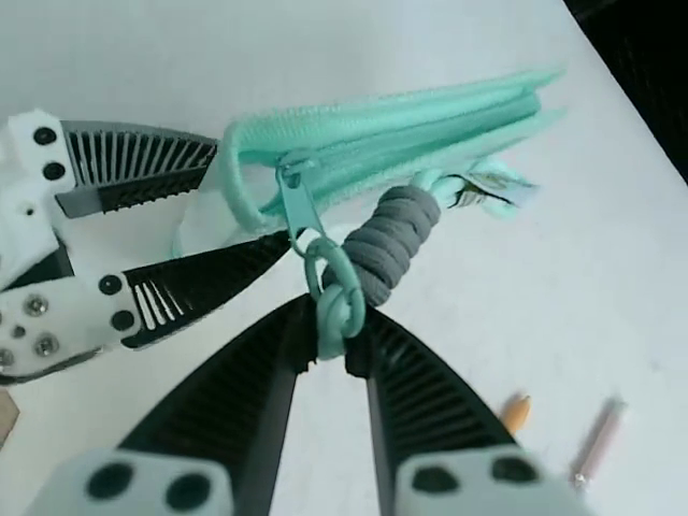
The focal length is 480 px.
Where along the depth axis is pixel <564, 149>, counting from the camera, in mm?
394 millimetres
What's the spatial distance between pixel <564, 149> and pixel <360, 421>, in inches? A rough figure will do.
11 inches
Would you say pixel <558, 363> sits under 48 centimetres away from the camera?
Yes
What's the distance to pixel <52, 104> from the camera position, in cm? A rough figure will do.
31 centimetres
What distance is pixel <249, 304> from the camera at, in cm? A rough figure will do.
32 centimetres
